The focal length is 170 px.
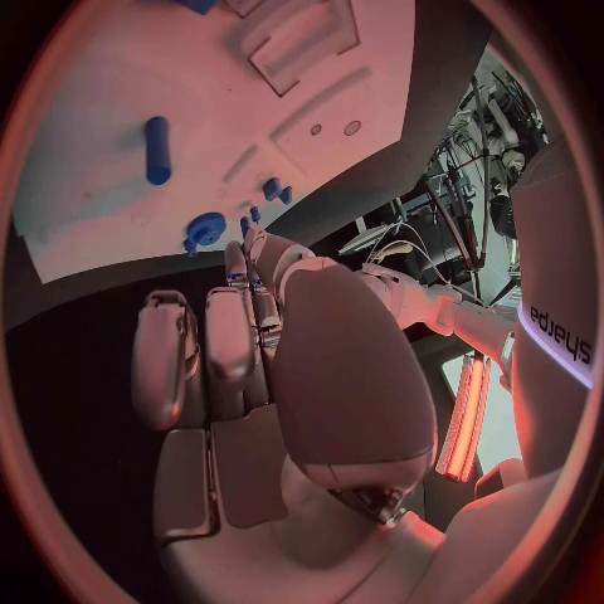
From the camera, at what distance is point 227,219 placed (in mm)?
249

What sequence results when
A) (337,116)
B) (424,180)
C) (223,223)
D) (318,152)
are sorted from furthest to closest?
(424,180) → (223,223) → (318,152) → (337,116)

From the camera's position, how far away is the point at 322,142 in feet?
0.557

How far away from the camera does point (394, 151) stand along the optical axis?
0.804ft

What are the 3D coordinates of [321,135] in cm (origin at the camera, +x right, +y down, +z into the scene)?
(2.8, -15.2, 15.7)

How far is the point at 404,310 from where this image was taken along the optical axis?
314mm

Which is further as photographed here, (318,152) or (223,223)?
(223,223)

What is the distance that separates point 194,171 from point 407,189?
65.3 centimetres

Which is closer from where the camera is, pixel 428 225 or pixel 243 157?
pixel 243 157

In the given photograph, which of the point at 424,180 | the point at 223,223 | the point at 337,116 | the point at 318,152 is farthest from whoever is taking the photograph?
the point at 424,180

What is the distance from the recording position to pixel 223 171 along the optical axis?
15.6 centimetres

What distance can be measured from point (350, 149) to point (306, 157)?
7.2cm

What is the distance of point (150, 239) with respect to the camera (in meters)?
0.176

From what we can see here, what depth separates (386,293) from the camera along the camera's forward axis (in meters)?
0.300

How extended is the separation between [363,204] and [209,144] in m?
0.500

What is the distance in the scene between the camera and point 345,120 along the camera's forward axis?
14.2 cm

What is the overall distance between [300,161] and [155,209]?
182 mm

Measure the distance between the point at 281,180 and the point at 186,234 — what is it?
6.26 inches

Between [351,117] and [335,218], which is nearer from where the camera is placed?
[351,117]

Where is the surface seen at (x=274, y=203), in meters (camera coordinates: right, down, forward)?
(-0.038, -0.136, 0.272)

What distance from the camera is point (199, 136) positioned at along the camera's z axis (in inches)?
4.03

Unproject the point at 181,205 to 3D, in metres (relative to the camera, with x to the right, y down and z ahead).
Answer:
(-0.139, -0.092, 0.164)

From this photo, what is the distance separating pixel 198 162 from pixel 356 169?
271 millimetres
